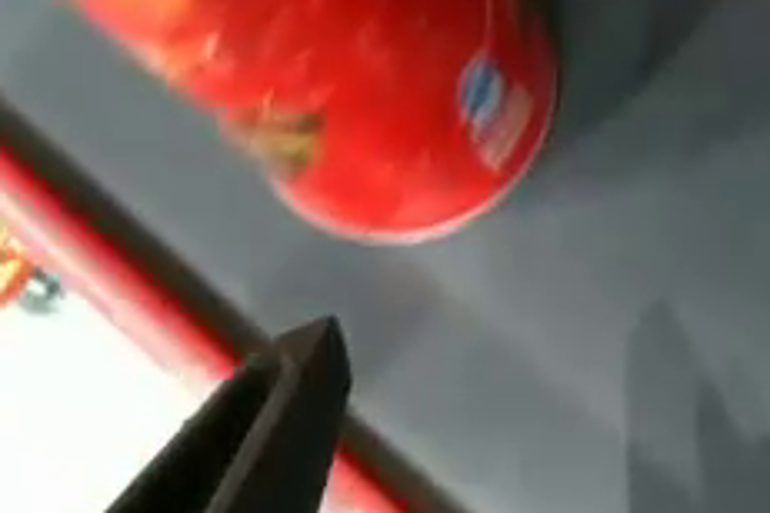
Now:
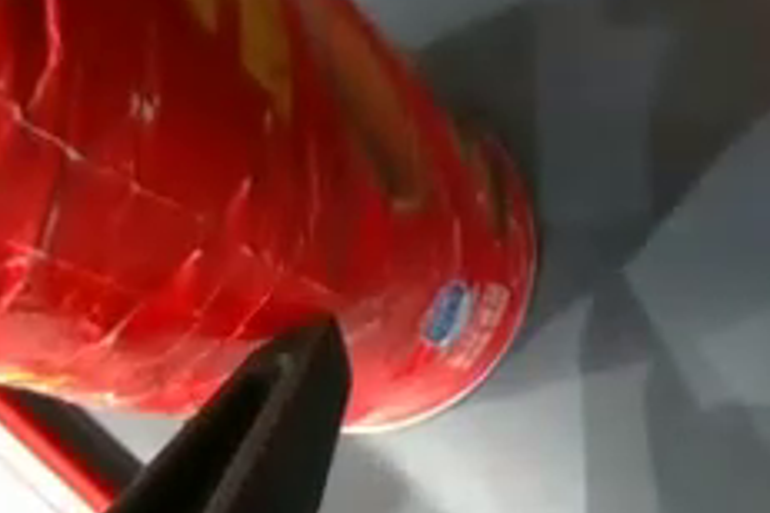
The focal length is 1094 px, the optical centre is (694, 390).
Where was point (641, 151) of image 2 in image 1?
[662, 1]
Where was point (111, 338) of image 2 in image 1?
out of view
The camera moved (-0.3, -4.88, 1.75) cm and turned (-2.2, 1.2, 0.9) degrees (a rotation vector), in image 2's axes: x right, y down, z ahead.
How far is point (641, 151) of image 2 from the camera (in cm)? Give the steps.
In image 1: (662, 1)
Lens distortion: small
With the camera's turn undone = (662, 1) rotated by (2.2, -1.2, -0.9) degrees = (632, -47)
Shift in y = -47 - 151 = -198 px
Pixels from centre = -47 - 390 = -437 px
Depth = (focal length * move down - pixels from centre * move ahead) / shift = (1094 * (-4.88) - (-437) * 1.75) / (-198) = (-5338.72 - (-764.75)) / (-198) = -4573.97 / (-198) = 23.1 cm
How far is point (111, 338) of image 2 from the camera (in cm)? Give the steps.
In image 1: out of view, so can't triangulate
Depth by eye: about 10.5 cm
